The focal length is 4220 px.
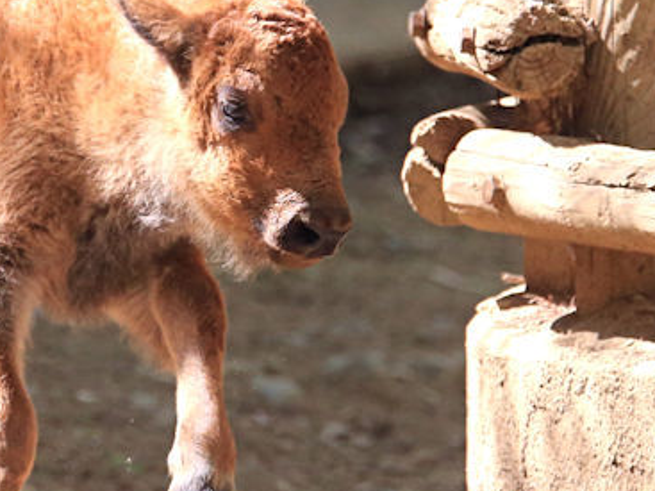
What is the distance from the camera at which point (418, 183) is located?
895 centimetres

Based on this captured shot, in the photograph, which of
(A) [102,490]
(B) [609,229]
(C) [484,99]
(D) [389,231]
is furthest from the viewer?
(C) [484,99]

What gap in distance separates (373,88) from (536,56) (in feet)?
41.9

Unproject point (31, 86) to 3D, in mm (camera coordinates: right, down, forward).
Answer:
(-590, -316, 8385)

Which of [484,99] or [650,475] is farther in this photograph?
[484,99]

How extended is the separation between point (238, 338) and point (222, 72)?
7232 mm

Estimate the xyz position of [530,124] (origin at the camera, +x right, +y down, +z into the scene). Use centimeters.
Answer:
(41, -25, 860)

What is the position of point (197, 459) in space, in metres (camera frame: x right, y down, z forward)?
(-0.25, 0.41, 8.12)

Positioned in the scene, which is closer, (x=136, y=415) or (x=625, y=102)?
(x=625, y=102)

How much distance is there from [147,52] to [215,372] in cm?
69

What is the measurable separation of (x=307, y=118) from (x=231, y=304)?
8.04 m

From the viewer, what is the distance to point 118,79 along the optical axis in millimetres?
8241

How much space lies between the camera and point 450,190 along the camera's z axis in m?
8.65

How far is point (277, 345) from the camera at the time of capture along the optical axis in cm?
1499

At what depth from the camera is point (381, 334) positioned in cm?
1544

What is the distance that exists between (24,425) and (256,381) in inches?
235

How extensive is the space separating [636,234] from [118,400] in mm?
5936

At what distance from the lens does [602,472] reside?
821 centimetres

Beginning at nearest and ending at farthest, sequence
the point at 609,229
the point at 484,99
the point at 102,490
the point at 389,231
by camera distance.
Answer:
1. the point at 609,229
2. the point at 102,490
3. the point at 389,231
4. the point at 484,99

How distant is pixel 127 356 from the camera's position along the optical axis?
47.4ft

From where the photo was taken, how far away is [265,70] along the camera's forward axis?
7721 mm

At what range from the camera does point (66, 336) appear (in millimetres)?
14694
